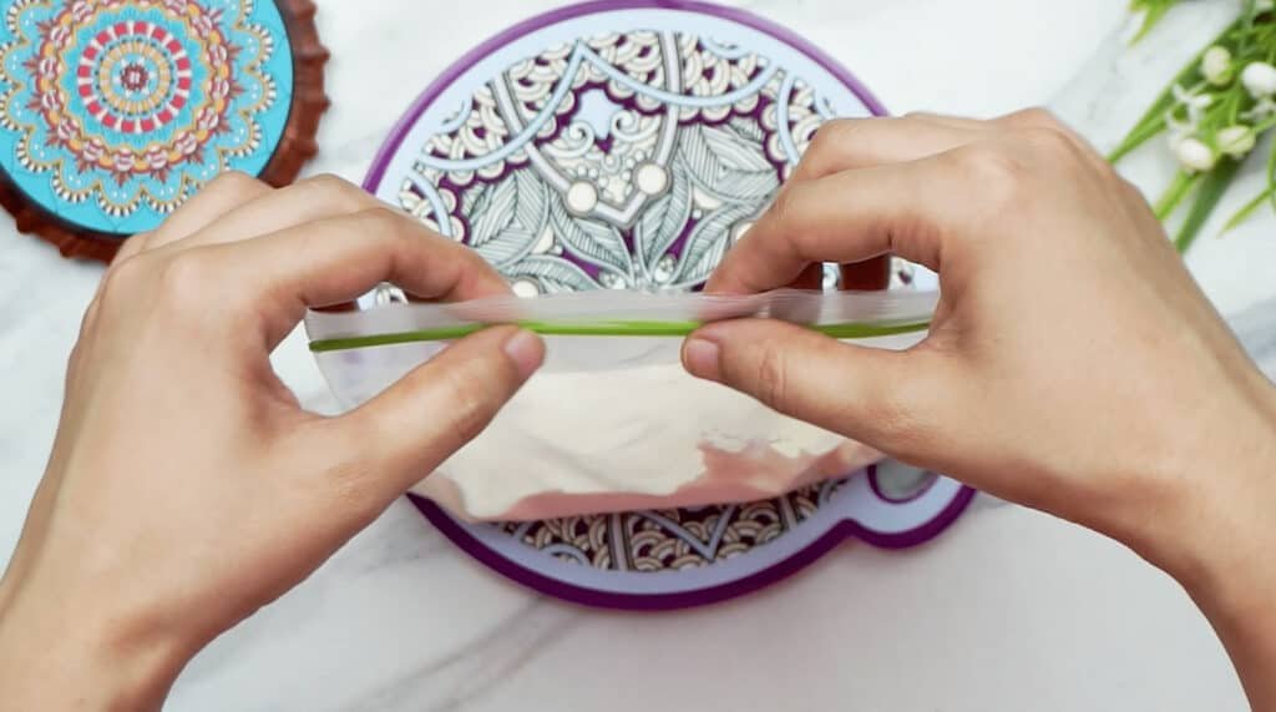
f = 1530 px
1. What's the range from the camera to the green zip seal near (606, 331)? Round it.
around 41 cm
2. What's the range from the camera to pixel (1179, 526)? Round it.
around 39 cm
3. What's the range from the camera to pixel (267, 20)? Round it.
around 54 cm
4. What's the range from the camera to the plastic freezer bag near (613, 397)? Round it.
around 47 cm
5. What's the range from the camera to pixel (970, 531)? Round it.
around 55 cm
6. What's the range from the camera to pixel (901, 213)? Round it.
around 40 cm
